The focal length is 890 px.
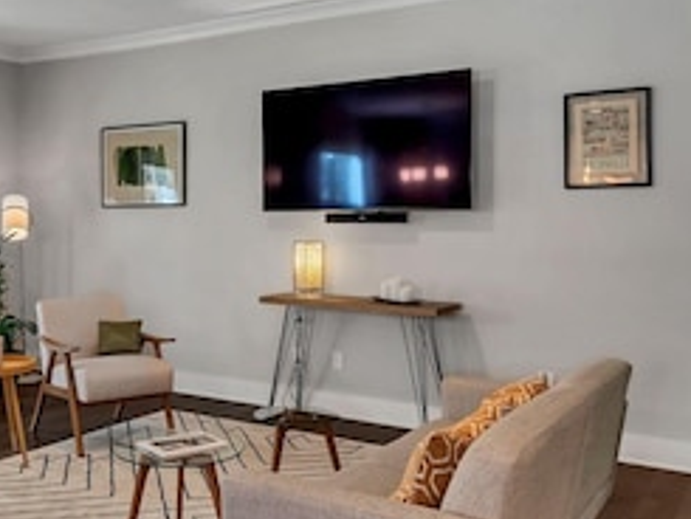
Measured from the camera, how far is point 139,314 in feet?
21.4

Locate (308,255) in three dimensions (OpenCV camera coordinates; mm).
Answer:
(-249, -29, 5541)

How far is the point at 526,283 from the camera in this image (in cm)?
513

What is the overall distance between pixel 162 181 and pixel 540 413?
4.32 meters

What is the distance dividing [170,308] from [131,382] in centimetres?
166

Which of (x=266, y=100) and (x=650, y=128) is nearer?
(x=650, y=128)

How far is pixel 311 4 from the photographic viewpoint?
5596mm

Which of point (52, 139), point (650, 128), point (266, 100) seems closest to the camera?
point (650, 128)

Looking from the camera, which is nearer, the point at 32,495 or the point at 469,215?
the point at 32,495

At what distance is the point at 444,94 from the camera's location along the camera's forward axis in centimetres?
519

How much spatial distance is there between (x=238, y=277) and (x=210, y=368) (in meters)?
0.70

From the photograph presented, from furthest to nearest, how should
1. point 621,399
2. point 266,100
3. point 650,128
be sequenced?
1. point 266,100
2. point 650,128
3. point 621,399

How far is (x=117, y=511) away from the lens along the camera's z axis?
374 centimetres

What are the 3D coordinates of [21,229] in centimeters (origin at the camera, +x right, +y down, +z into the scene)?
(-230, -21, 601)

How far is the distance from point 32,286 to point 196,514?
387 cm

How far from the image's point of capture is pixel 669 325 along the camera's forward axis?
478 centimetres

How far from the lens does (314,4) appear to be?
18.3 ft

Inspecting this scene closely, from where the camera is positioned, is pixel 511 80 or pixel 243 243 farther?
pixel 243 243

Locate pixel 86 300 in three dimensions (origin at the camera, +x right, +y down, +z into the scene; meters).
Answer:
(-1.63, 0.25, 5.36)

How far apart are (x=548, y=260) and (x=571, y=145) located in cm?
64

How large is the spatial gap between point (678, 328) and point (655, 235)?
1.58 ft

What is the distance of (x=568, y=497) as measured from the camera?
9.33 ft

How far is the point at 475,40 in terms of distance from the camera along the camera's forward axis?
521 centimetres
